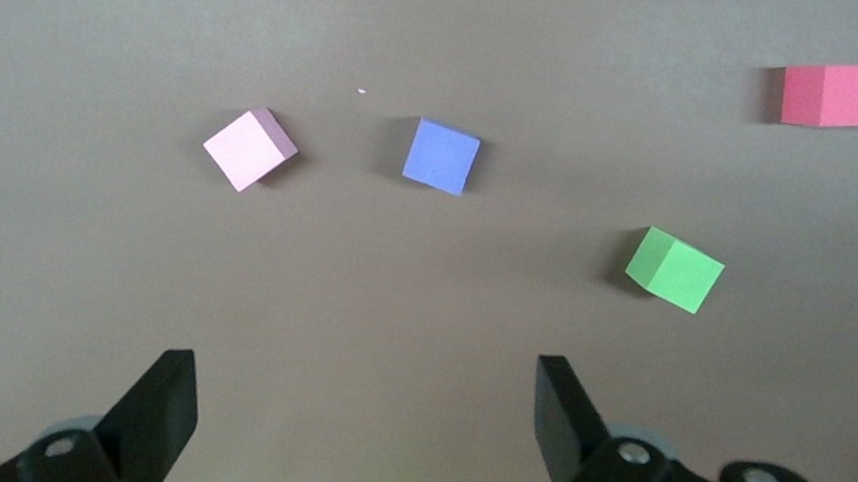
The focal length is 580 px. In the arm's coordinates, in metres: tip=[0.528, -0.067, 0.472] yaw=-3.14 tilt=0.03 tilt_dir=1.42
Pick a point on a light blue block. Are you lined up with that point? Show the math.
Light blue block: pixel (443, 152)
Spot straight below the gripper: (396, 169)
Offset right in the image ≈ 0.048 m
Offset up in the image ≈ 0.025 m
Image right, in the arm's axes = (cos(yaw), sin(yaw)) = (cos(-3.14), sin(-3.14)) = (-1.000, -0.002)
Image up, in the arm's axes = (-sin(yaw), cos(yaw)) = (0.002, -1.000)
Move = offset right · image right + offset up · image up = 0.048 · (-1.000, -0.002) + 0.025 · (0.002, -1.000) = (-0.048, -0.025) m
Target = tip + move = (0.528, -0.067) + (-0.048, -0.025) = (0.480, -0.092) m
Length of the move = √((-0.048)² + (-0.025)²) = 0.054 m
Lined up (within 0.02 m)? 0.054 ≥ 0.02, so no
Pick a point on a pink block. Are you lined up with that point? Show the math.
Pink block: pixel (251, 145)
Spot straight below the gripper: (396, 169)
Offset right in the image ≈ -0.141 m
Offset up in the image ≈ 0.035 m
Image right, in the arm's axes = (cos(yaw), sin(yaw)) = (cos(-3.14), sin(-3.14)) = (-1.000, -0.002)
Image up, in the arm's axes = (-sin(yaw), cos(yaw)) = (0.002, -1.000)
Move = offset right · image right + offset up · image up = -0.141 · (-1.000, -0.002) + 0.035 · (0.002, -1.000) = (0.141, -0.035) m
Target = tip + move = (0.528, -0.067) + (0.141, -0.035) = (0.669, -0.102) m
Length of the move = √(0.141² + (-0.035)²) = 0.145 m
Lined up (within 0.02 m)? 0.145 ≥ 0.02, so no
